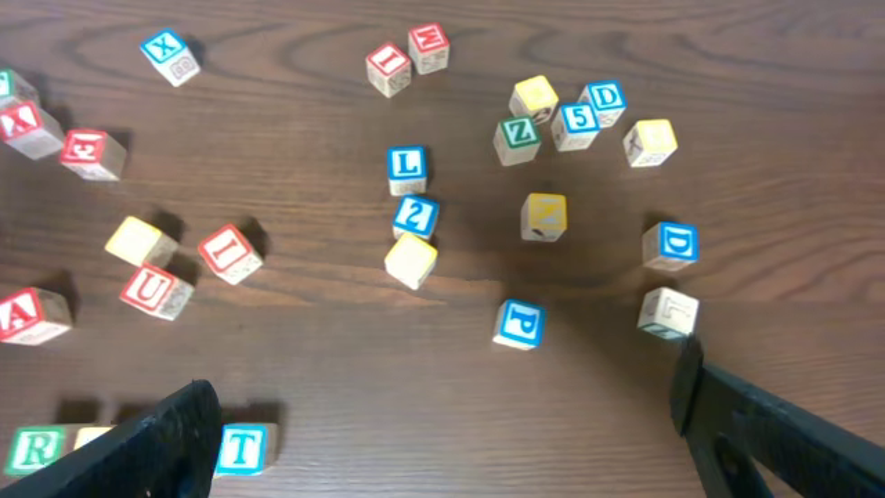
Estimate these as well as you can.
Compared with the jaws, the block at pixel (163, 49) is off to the left.
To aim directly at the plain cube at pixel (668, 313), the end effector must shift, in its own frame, down.
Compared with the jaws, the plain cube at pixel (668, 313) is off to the right.
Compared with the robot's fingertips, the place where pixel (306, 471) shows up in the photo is lower.
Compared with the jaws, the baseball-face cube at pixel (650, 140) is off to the right.
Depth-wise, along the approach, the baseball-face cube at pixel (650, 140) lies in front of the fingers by 32.5 cm.
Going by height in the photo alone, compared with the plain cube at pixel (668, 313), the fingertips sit lower.
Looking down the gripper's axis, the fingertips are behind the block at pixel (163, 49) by 35.7 cm.
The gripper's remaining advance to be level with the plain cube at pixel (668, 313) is 21.9 cm.
